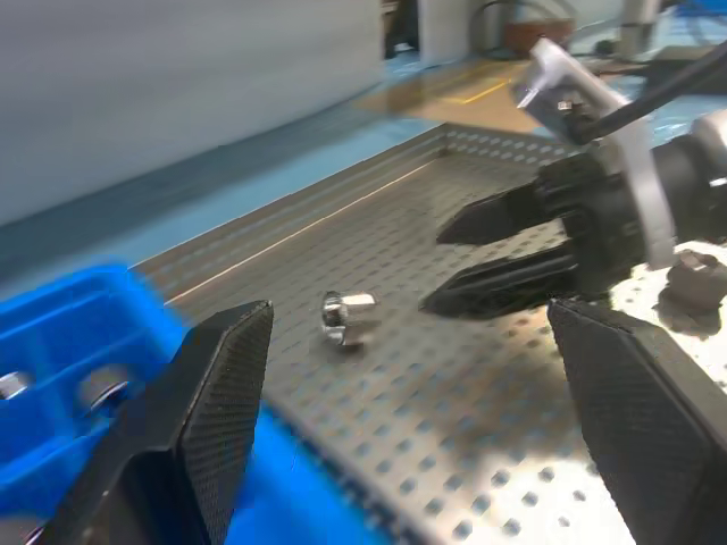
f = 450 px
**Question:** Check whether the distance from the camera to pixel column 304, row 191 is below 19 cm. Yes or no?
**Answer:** no

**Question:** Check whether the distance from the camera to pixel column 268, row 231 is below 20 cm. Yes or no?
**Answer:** no

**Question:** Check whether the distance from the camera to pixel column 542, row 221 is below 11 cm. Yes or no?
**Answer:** no

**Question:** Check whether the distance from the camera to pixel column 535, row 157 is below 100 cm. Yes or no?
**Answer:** yes

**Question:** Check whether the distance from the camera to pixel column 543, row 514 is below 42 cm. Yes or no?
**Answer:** yes

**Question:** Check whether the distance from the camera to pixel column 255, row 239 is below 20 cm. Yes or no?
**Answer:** no

